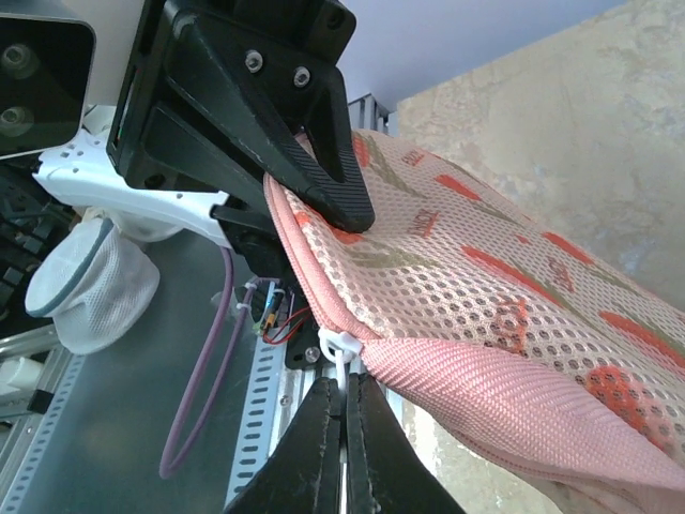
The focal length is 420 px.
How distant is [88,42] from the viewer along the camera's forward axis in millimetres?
120

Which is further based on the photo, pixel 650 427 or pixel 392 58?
pixel 392 58

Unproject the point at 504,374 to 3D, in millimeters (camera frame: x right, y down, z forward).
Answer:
(33, 24, 84)

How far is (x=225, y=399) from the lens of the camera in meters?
0.432

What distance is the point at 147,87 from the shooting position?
134 mm

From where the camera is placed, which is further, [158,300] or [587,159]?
[158,300]

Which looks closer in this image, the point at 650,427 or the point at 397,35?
the point at 650,427

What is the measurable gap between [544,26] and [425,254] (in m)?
0.520

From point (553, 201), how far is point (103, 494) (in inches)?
21.49

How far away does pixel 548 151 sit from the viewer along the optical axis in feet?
1.303

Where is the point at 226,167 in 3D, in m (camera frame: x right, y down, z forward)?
(-0.036, -0.027, 0.131)

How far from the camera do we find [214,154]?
0.131m

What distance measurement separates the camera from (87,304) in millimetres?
534

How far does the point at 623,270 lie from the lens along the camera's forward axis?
0.304 meters

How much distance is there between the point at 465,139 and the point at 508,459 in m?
0.429

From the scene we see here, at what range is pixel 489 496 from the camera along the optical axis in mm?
270

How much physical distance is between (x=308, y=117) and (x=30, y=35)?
0.085 m

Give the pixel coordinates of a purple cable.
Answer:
(199, 374)
